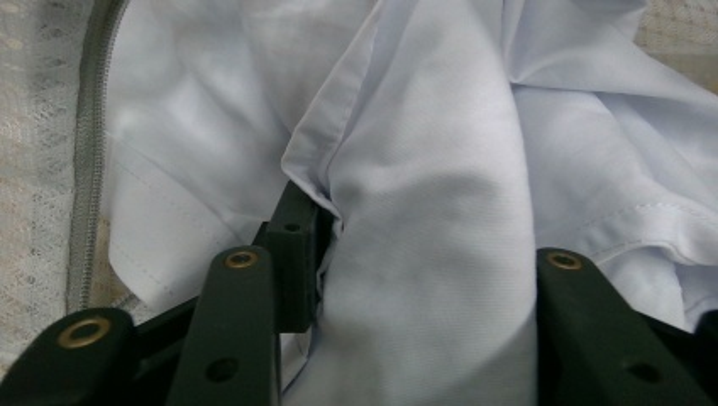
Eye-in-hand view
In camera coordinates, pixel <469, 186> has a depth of 6.7 cm.
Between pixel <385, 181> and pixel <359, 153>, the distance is 1.1 cm.
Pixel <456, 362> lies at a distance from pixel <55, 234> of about 11.4 cm.
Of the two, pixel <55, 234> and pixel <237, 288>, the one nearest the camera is pixel <237, 288>.
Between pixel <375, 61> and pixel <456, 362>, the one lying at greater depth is pixel <375, 61>.
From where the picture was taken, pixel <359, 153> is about 8.1 cm away.
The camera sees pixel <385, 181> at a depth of 7.5 cm.
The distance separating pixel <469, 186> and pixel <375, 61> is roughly 3.8 cm.
